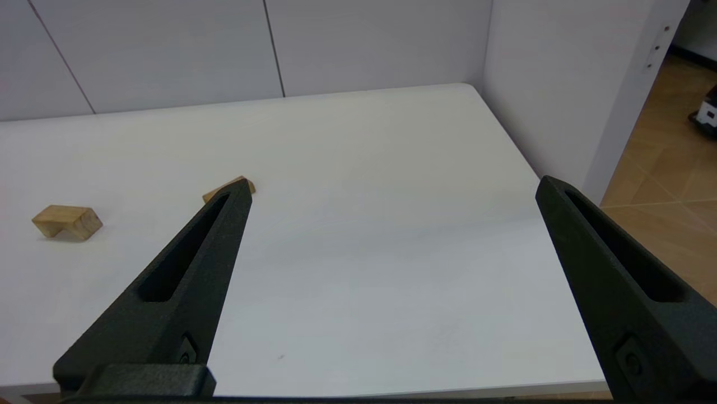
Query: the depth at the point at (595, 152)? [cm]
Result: 33.5 cm
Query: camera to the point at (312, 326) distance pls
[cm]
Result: 30.2 cm
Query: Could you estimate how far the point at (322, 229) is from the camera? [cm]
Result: 39.6 cm
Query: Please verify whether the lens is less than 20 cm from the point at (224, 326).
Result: No
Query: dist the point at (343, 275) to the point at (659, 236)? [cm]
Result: 158.3 cm
